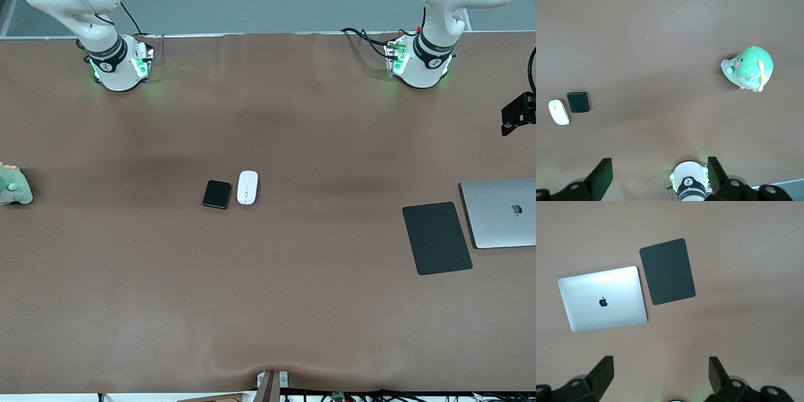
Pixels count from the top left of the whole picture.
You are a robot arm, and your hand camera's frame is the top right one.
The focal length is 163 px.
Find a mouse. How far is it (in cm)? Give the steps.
Location: (559, 111)
Edge pixels: (552, 100), (564, 125)
Size in the image = sqrt((564 - 552)**2 + (125 - 100)**2) = 28 px
Actual size ~ 11.4 cm
Distance = focal length * actual size / size in the image = 163 * 11.4 / 28 = 66.4 cm
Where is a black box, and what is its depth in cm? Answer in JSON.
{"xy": [577, 102], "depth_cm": 65.1}
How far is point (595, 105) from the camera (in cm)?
67.2
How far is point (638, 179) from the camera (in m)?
0.798
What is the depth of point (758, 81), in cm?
45.7
